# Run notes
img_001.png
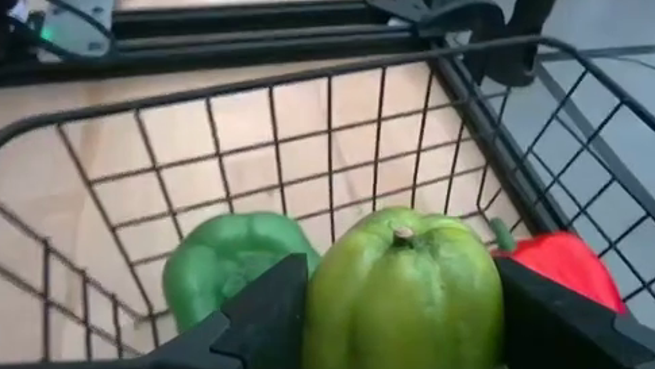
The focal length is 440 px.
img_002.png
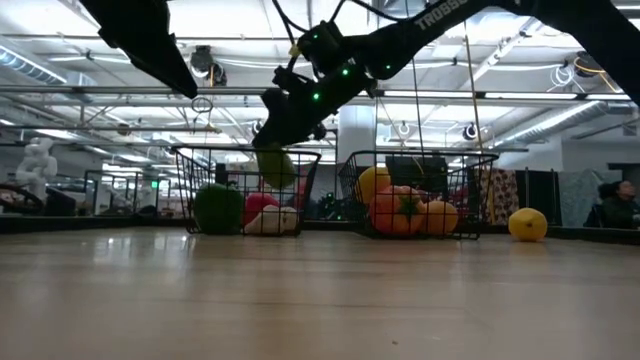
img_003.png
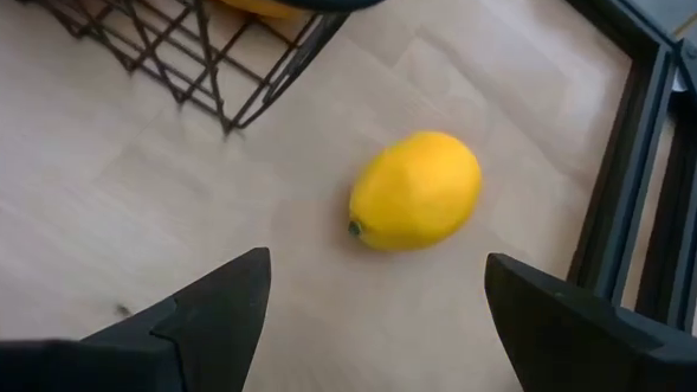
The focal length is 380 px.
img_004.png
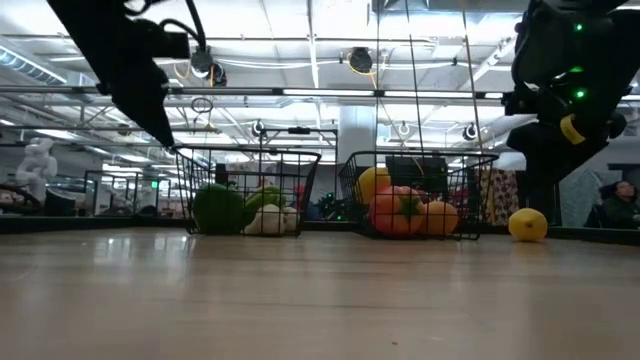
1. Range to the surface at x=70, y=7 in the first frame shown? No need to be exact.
Around 38 cm
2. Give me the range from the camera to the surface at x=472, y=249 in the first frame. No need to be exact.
Around 9 cm
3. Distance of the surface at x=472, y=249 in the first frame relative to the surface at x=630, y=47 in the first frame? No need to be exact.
Around 264 cm
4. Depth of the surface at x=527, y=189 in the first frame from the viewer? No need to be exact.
Around 30 cm
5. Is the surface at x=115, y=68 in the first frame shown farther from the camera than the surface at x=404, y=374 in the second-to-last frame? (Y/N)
Y
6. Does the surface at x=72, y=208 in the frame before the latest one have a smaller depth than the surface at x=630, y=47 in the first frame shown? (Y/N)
Y
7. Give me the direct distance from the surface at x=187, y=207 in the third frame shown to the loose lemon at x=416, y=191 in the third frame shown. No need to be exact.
Around 10 cm
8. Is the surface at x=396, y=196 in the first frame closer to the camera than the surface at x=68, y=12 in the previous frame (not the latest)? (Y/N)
N
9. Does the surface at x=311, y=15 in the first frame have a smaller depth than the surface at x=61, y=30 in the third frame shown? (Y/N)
N
